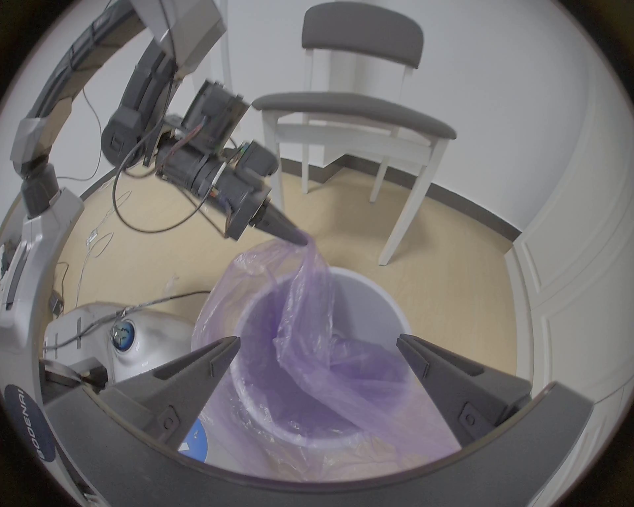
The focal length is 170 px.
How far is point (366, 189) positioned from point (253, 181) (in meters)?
0.810

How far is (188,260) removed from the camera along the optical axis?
1.742 feet

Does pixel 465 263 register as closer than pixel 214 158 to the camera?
No

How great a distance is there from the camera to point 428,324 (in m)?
0.431

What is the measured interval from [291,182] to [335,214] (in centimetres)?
34.3

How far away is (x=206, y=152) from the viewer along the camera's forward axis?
148mm

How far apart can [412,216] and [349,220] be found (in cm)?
32.3

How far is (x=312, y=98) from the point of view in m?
0.221

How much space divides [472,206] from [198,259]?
136.6 cm

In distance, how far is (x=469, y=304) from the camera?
466 millimetres

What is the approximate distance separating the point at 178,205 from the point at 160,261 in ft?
1.262

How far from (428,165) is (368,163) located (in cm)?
74.0

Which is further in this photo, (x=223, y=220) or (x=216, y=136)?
(x=223, y=220)

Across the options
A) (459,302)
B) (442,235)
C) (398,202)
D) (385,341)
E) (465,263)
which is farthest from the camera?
(398,202)

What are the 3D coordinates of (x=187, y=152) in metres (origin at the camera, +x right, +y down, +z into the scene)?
(-0.141, -0.111, 0.141)

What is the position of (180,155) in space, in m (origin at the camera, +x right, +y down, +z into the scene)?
(-0.148, -0.107, 0.139)

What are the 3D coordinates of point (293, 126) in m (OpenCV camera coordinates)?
(-0.044, -0.235, 0.271)

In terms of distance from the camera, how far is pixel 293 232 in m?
0.212

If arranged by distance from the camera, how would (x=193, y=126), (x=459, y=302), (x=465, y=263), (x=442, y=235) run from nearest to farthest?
1. (x=193, y=126)
2. (x=459, y=302)
3. (x=465, y=263)
4. (x=442, y=235)

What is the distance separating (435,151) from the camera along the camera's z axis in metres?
0.262

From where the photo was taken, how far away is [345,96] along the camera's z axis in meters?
0.221

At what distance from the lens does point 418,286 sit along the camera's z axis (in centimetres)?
51.2
